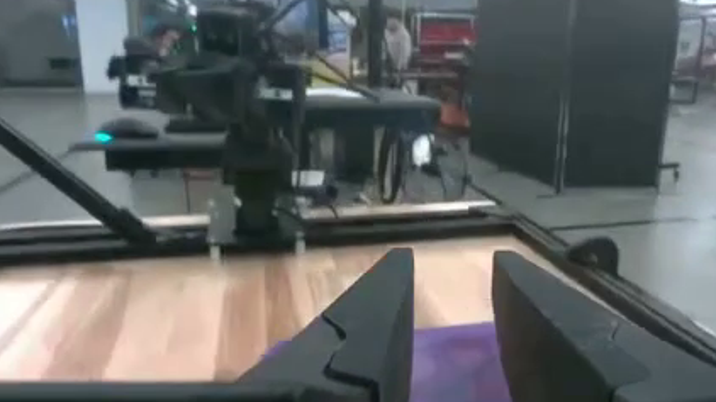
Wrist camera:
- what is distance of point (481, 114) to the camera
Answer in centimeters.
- 501.4 cm.
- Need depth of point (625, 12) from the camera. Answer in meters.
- 3.852 m.
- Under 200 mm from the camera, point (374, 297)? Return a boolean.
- True
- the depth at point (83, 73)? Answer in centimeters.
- 431.9 cm.
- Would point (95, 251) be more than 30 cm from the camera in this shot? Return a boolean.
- True
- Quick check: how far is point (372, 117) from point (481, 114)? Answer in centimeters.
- 397.9 cm.
